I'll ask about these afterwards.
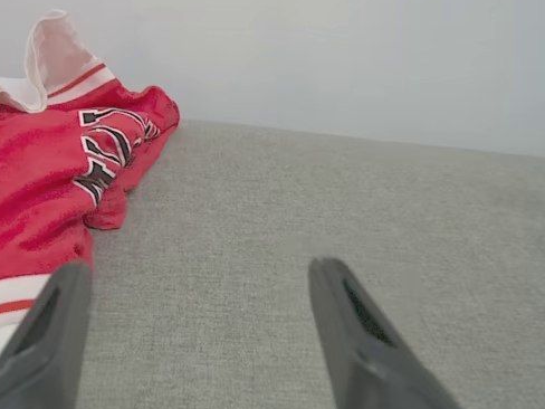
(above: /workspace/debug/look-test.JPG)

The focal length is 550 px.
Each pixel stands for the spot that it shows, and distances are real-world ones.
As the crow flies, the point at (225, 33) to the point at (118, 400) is 41.9 centimeters.
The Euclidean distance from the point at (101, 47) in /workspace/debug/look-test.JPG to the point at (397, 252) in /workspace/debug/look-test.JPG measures 37.4 centimeters.
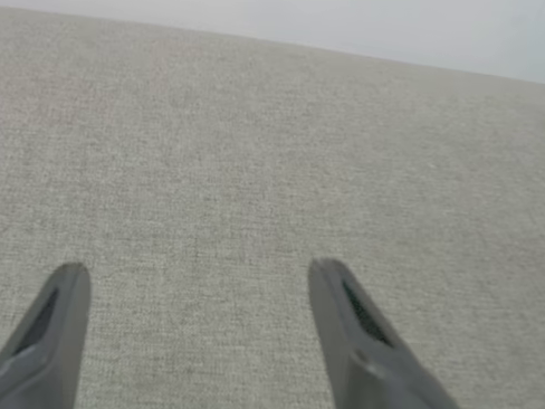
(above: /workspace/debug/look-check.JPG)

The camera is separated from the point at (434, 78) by 40.1 centimeters.
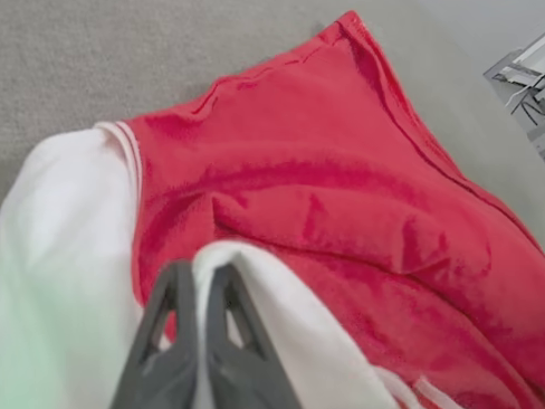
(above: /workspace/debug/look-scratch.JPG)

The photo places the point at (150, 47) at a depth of 23.9 centimeters.
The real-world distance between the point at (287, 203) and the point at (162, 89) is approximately 7.1 centimeters.
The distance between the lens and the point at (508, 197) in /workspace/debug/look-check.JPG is 29.7 centimeters.
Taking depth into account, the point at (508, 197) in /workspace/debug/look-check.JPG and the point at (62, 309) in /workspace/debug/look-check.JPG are 26.0 centimeters apart.
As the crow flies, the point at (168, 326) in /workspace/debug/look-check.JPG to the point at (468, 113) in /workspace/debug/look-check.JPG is 25.4 centimeters.
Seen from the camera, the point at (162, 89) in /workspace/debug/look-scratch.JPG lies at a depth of 23.0 centimeters.
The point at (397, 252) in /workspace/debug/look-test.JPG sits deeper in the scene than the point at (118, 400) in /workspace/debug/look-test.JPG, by 10.9 centimeters.
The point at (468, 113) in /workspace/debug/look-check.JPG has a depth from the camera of 36.5 centimeters.
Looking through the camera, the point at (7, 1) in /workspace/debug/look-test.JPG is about 50.3 centimeters away.
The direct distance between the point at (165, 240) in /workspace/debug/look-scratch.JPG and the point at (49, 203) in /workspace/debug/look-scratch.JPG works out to 4.8 centimeters.
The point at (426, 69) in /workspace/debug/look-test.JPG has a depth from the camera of 61.2 centimeters.
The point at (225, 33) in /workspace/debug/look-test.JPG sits 55.4 centimeters from the camera.
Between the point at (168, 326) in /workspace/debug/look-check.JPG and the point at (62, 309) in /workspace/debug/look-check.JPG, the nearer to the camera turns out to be the point at (62, 309) in /workspace/debug/look-check.JPG.
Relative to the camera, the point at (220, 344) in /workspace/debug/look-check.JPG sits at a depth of 19.4 centimeters.
